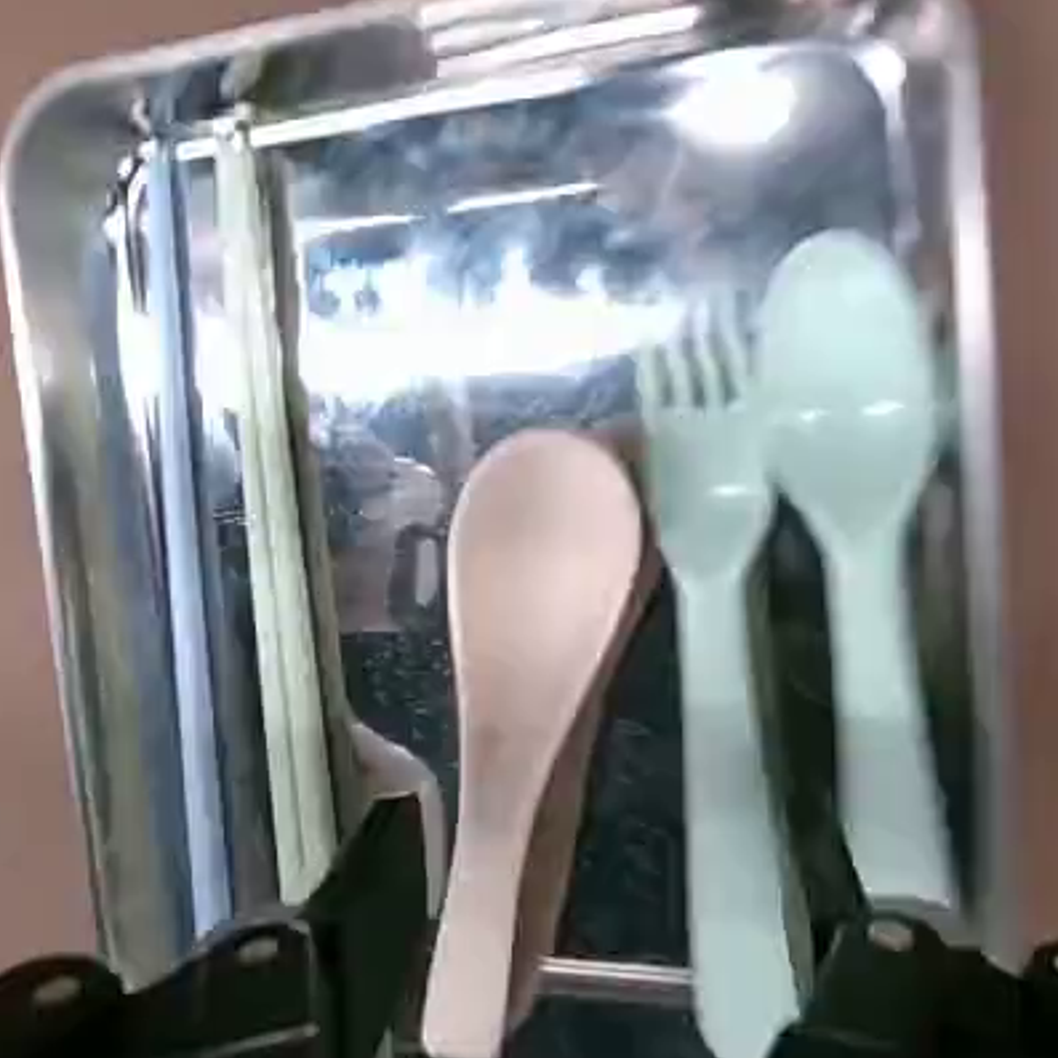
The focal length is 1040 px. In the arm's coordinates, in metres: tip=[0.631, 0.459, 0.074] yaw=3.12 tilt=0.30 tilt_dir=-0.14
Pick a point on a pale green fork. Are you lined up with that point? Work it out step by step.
Pale green fork: pixel (723, 728)
Where the gripper would land: (704, 714)
Error right in the picture ≈ 0.003 m
Error up in the picture ≈ -0.003 m
Picture right, in the arm's axes = (cos(yaw), sin(yaw)) = (cos(3.12), sin(3.12)) = (-1.000, 0.022)
Picture up, in the arm's axes = (-sin(yaw), cos(yaw)) = (-0.022, -1.000)
Move = error right * picture right + error up * picture up = 0.003 * (-1.000, 0.022) + (-0.003) * (-0.022, -1.000) = (-0.003, 0.003) m
New position = tip + move = (0.631, 0.459) + (-0.003, 0.003) = (0.628, 0.462) m
Length of the move = sqrt((-0.003)^2 + 0.003^2) = 0.004 m
Lined up (within 0.02 m)? 0.004 < 0.02, so yes
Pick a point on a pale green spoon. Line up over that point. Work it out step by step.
Pale green spoon: pixel (862, 515)
Where the gripper would land: (704, 714)
Error right in the picture ≈ 0.031 m
Error up in the picture ≈ 0.041 m
Picture right, in the arm's axes = (cos(yaw), sin(yaw)) = (cos(3.12), sin(3.12)) = (-1.000, 0.022)
Picture up, in the arm's axes = (-sin(yaw), cos(yaw)) = (-0.022, -1.000)
Move = error right * picture right + error up * picture up = 0.031 * (-1.000, 0.022) + 0.041 * (-0.022, -1.000) = (-0.032, -0.040) m
New position = tip + move = (0.631, 0.459) + (-0.032, -0.040) = (0.599, 0.419) m
Length of the move = sqrt((-0.032)^2 + (-0.040)^2) = 0.051 m
Lined up already (within 0.02 m)? 0.051 >= 0.02, so no
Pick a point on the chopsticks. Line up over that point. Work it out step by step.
Chopsticks: pixel (275, 542)
Where the gripper would land: (704, 714)
Error right in the picture ≈ -0.103 m
Error up in the picture ≈ 0.031 m
Picture right, in the arm's axes = (cos(yaw), sin(yaw)) = (cos(3.12), sin(3.12)) = (-1.000, 0.022)
Picture up, in the arm's axes = (-sin(yaw), cos(yaw)) = (-0.022, -1.000)
Move = error right * picture right + error up * picture up = -0.103 * (-1.000, 0.022) + 0.031 * (-0.022, -1.000) = (0.102, -0.033) m
New position = tip + move = (0.631, 0.459) + (0.102, -0.033) = (0.733, 0.426) m
Length of the move = sqrt(0.102^2 + (-0.033)^2) = 0.107 m
Lined up already (within 0.02 m)? 0.107 >= 0.02, so no
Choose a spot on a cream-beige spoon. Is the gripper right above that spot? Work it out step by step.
Cream-beige spoon: pixel (529, 598)
Where the gripper would land: (704, 714)
Error right in the picture ≈ -0.028 m
Error up in the picture ≈ 0.026 m
Picture right, in the arm's axes = (cos(yaw), sin(yaw)) = (cos(3.12), sin(3.12)) = (-1.000, 0.022)
Picture up, in the arm's axes = (-sin(yaw), cos(yaw)) = (-0.022, -1.000)
Move = error right * picture right + error up * picture up = -0.028 * (-1.000, 0.022) + 0.026 * (-0.022, -1.000) = (0.027, -0.027) m
New position = tip + move = (0.631, 0.459) + (0.027, -0.027) = (0.658, 0.432) m
Length of the move = sqrt(0.027^2 + (-0.027)^2) = 0.038 m
Lined up (within 0.02 m)? 0.038 >= 0.02, so no
